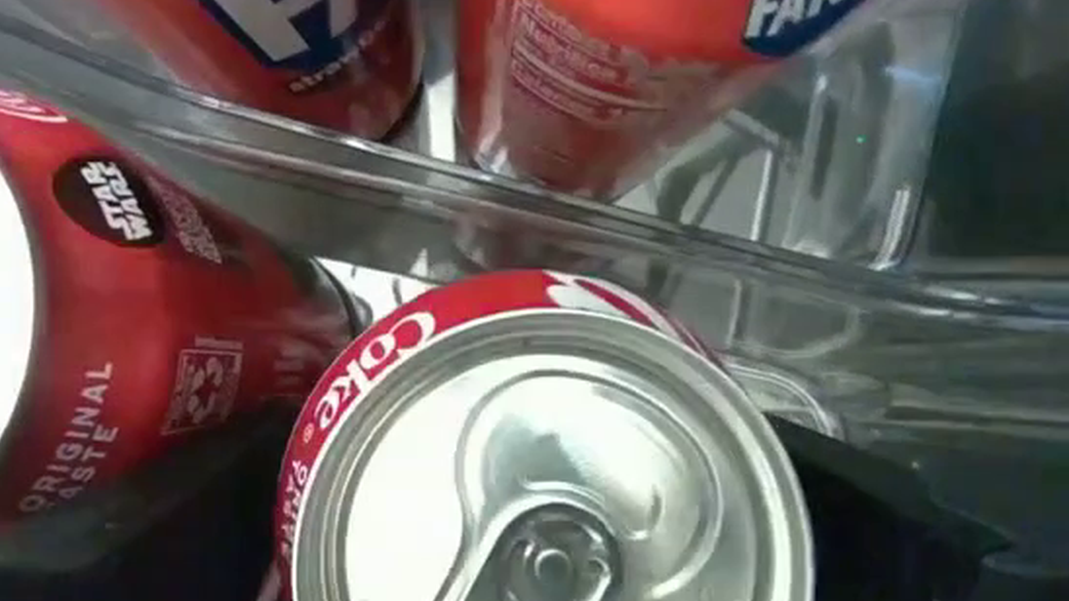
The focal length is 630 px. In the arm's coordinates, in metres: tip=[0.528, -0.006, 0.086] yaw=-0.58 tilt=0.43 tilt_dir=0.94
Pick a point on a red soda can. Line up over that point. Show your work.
Red soda can: at (547, 486)
Where the gripper would land: (512, 427)
Error right in the picture ~ -0.001 m
Error up in the picture ~ -0.003 m
Picture right, in the arm's axes = (cos(yaw), sin(yaw)) = (cos(-0.58), sin(-0.58)) = (0.836, -0.548)
Picture up, in the arm's axes = (-sin(yaw), cos(yaw)) = (0.548, 0.836)
Move = error right * picture right + error up * picture up = -0.001 * (0.836, -0.548) + (-0.003) * (0.548, 0.836) = (-0.002, -0.002) m
Goal = tip + move = (0.528, -0.006) + (-0.002, -0.002) = (0.526, -0.008) m
Length of the move = sqrt((-0.002)**2 + (-0.002)**2) = 0.003 m
Already lined up (within 0.02 m)? 0.003 < 0.02, so yes
